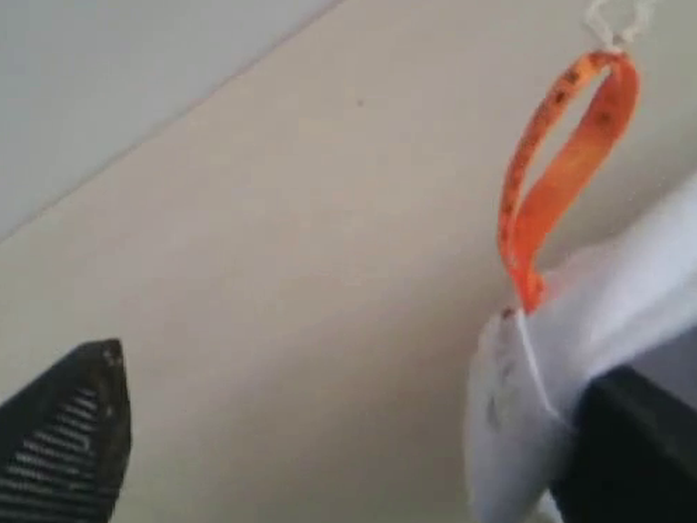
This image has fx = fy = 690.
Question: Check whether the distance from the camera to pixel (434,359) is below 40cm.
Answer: yes

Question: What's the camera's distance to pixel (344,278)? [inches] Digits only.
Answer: 9.4

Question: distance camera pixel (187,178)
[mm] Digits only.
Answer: 277

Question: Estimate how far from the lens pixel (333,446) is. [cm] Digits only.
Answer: 22.6

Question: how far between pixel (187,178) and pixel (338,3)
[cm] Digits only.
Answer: 9.3

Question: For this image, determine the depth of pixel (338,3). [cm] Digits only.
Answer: 26.9

